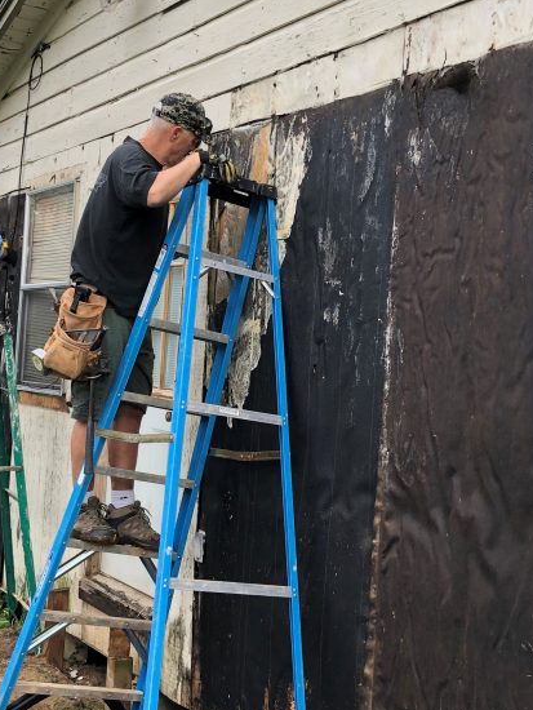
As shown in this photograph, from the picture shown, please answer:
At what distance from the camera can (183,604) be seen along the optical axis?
433cm

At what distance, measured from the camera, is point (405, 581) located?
3.09 meters

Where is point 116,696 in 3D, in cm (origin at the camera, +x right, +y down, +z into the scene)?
(-57, 130, 387)

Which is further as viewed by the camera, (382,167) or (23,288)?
(23,288)

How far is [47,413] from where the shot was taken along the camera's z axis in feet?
19.7

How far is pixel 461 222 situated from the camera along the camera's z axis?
2.96 metres

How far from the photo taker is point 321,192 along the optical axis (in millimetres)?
3646

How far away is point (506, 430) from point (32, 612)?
2.10 metres

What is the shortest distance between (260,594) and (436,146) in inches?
61.7

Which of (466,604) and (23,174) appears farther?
(23,174)

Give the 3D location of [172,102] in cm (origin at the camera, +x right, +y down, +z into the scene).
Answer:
(-36, -97, 375)

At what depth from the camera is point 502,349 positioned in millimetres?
2780

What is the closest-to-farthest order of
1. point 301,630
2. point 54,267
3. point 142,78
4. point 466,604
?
point 466,604, point 301,630, point 142,78, point 54,267

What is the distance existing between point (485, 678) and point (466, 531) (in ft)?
1.30

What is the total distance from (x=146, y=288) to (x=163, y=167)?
52cm

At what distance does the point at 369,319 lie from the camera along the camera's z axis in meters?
3.34

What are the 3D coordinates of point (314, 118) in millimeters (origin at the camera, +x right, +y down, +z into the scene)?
(181, -899, 3711)

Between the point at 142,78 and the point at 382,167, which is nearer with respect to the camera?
the point at 382,167

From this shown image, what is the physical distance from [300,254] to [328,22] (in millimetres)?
880

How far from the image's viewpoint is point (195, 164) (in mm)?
3518

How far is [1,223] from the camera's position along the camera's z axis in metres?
7.03

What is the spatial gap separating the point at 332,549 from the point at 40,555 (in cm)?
305

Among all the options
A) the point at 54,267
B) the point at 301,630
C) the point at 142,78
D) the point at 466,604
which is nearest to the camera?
the point at 466,604
